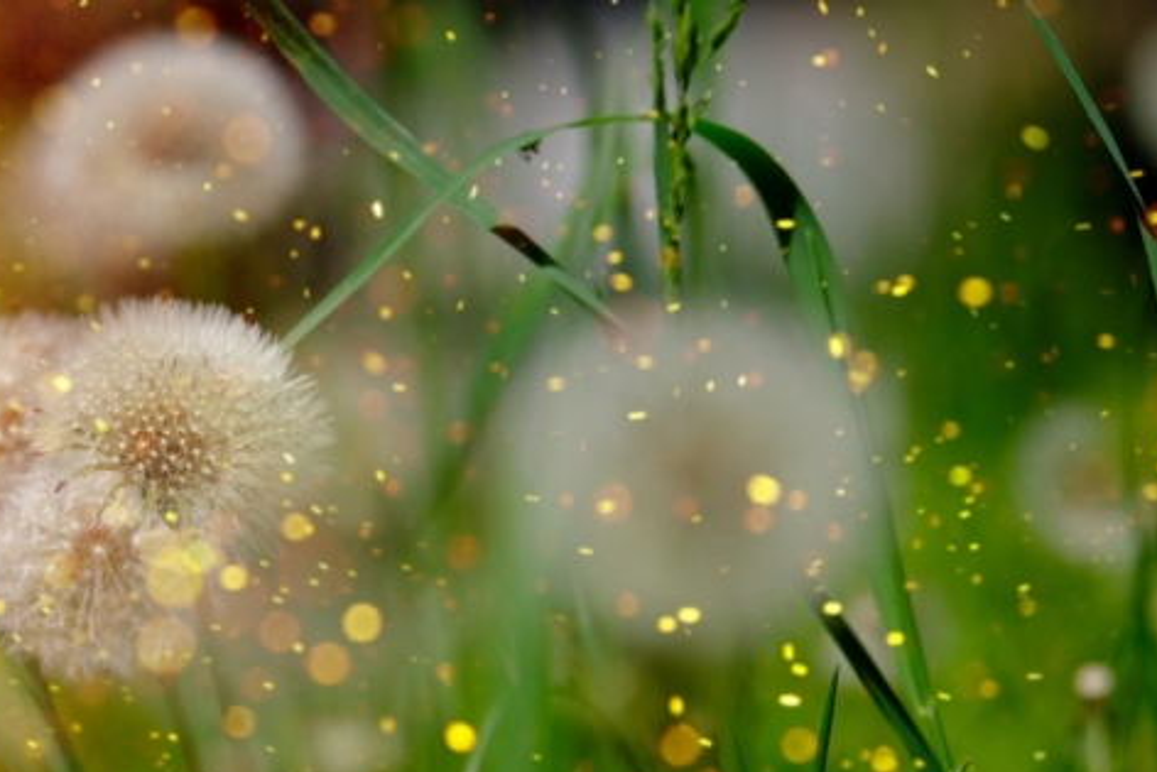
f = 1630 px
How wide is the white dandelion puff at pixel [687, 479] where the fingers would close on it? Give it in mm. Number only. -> 46
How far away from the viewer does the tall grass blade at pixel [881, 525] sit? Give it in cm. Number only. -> 20.6
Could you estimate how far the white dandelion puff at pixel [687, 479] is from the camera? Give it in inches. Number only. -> 8.5
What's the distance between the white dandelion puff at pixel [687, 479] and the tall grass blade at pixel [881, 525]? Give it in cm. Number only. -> 2.5
